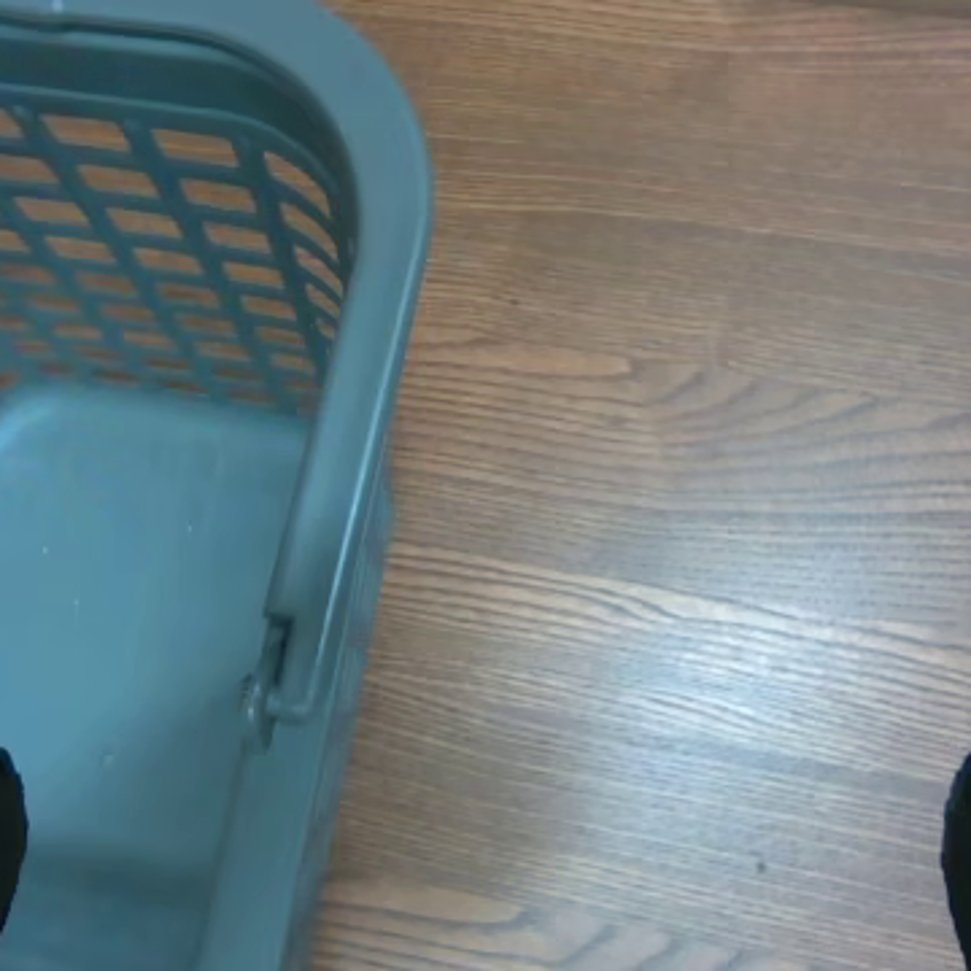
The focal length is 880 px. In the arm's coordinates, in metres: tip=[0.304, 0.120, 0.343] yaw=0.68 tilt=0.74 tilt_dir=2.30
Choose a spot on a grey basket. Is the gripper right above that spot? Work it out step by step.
Grey basket: at (17, 233)
Spot straight below the gripper: (502, 753)
Offset right in the image ≈ -0.174 m
Offset up in the image ≈ 0.181 m
Image right, in the arm's axes = (cos(yaw), sin(yaw)) = (cos(0.68), sin(0.68)) = (0.778, 0.629)
Image up, in the arm's axes = (-sin(yaw), cos(yaw)) = (-0.629, 0.778)
Move = offset right × image right + offset up × image up = -0.174 × (0.778, 0.629) + 0.181 × (-0.629, 0.778) = (-0.249, 0.031) m
Target = tip + move = (0.304, 0.120) + (-0.249, 0.031) = (0.055, 0.151) m
Distance to move = √((-0.249)² + 0.031²) = 0.251 m
Lined up (within 0.02 m)? 0.251 ≥ 0.02, so no
